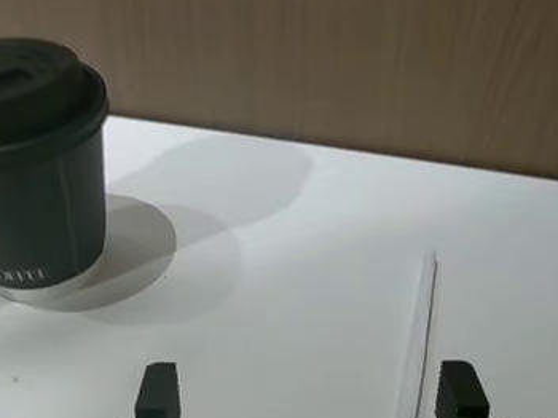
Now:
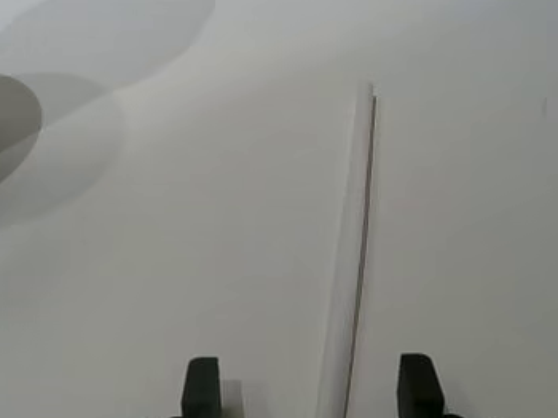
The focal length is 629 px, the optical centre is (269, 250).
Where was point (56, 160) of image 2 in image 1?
[187, 277]
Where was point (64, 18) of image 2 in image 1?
[195, 163]
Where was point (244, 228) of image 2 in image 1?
[330, 351]
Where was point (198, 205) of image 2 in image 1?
[295, 327]
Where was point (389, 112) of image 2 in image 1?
[447, 273]
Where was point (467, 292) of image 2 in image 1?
out of view
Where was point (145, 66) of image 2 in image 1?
[258, 211]
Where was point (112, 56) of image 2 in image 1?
[232, 199]
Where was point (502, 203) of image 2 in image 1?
[532, 358]
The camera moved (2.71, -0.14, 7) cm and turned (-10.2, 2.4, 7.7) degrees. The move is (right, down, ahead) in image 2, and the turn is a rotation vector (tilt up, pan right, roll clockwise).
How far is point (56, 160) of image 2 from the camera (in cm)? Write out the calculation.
In image 1: (187, 277)
Lens distortion: small
Without the rotation = (187, 277) rotated by (10.2, -2.4, -7.7) degrees = (156, 177)
Shift in x = 156 - 56 = 100 px
Pixels from centre = 156 - 269 = -113 px
Depth = (focal length * move right - pixels from centre * move ahead) / shift = (629 * 2.71 - (-113) * 7) / 100 = (1704.59 - (-791)) / 100 = 2495.59 / 100 = 25.0 cm
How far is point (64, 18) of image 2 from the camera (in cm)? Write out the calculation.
In image 1: (195, 163)
Lens distortion: small
Without the rotation = (195, 163) rotated by (10.2, -2.4, -7.7) degrees = (145, 57)
Shift in x = 145 - 64 = 81 px
Pixels from centre = 145 - 269 = -124 px
Depth = (focal length * move right - pixels from centre * move ahead) / shift = (629 * 2.71 - (-124) * 7) / 81 = (1704.59 - (-868)) / 81 = 2572.59 / 81 = 31.8 cm
